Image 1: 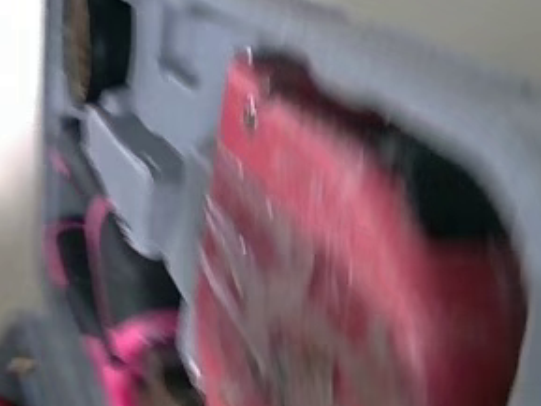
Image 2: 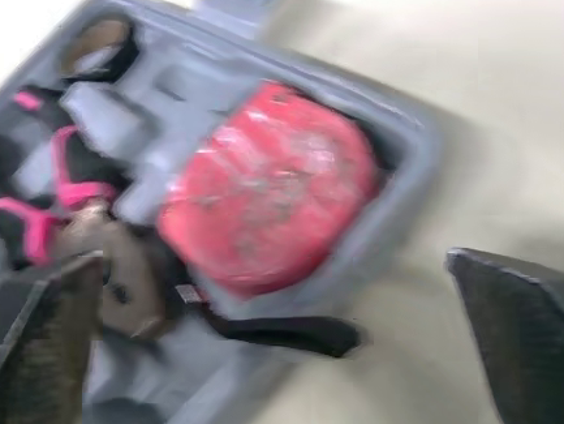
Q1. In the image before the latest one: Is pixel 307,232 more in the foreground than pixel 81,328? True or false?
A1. True

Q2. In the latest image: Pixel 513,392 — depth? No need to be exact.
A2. 8 cm

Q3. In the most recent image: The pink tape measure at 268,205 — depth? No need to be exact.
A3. 13 cm

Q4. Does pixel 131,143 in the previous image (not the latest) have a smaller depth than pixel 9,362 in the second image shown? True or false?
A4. False

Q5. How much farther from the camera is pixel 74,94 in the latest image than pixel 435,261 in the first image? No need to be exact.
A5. 14 cm

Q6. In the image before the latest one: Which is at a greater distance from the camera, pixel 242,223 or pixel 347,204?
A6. Pixel 242,223

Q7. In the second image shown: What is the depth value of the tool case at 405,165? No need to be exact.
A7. 12 cm

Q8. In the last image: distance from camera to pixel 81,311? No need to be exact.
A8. 8 cm

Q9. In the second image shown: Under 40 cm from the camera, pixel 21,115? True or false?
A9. True

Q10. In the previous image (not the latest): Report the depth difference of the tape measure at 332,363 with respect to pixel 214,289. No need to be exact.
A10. -4 cm

